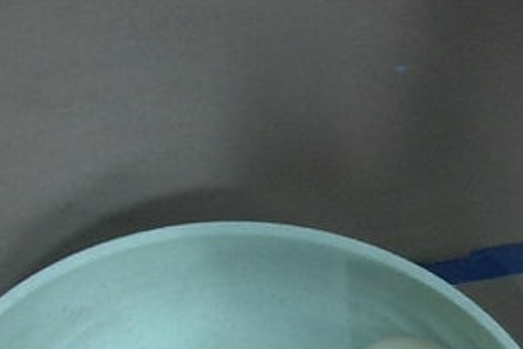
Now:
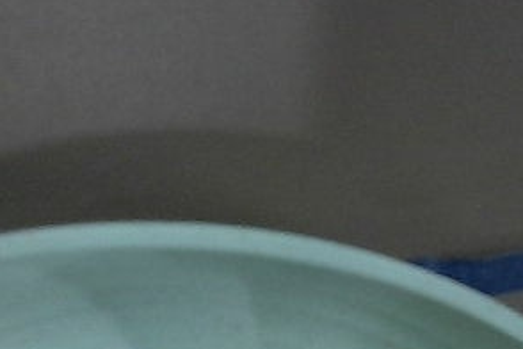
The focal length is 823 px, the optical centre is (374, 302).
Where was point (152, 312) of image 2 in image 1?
[235, 288]
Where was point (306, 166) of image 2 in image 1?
[324, 206]
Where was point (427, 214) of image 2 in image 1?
[395, 235]
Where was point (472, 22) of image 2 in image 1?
[415, 126]
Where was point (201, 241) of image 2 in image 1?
[269, 232]
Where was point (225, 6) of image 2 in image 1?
[282, 118]
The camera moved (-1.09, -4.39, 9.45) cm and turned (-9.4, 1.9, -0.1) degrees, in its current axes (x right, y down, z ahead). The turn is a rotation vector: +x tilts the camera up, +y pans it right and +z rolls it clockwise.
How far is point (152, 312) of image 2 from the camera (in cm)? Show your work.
In image 1: (235, 288)
Lens distortion: small
Without the rotation = (235, 288) rotated by (9.4, -1.9, 0.1) degrees = (204, 151)
Shift in y = 151 - 312 = -161 px
Pixels from centre = 151 - 302 = -151 px
Depth = (focal length * move down - pixels from centre * move ahead) / shift = (823 * (-4.39) - (-151) * 9.45) / (-161) = (-3612.97 - (-1426.95)) / (-161) = -2186.02 / (-161) = 13.6 cm
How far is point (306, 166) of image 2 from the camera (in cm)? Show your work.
In image 1: (324, 206)
Lens distortion: small
Without the rotation = (324, 206) rotated by (9.4, -1.9, 0.1) degrees = (295, 65)
Shift in y = 65 - 166 = -101 px
Pixels from centre = 65 - 302 = -237 px
Depth = (focal length * move down - pixels from centre * move ahead) / shift = (823 * (-4.39) - (-237) * 9.45) / (-101) = (-3612.97 - (-2239.65)) / (-101) = -1373.32 / (-101) = 13.6 cm
